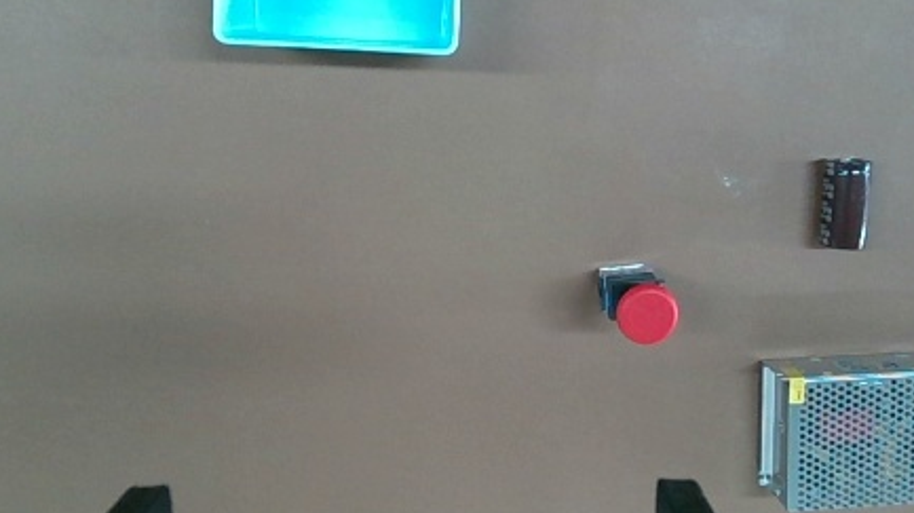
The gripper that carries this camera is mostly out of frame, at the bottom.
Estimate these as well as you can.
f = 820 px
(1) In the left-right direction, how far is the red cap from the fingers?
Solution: right 0.120 meters
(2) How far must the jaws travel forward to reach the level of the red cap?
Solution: 0.342 meters
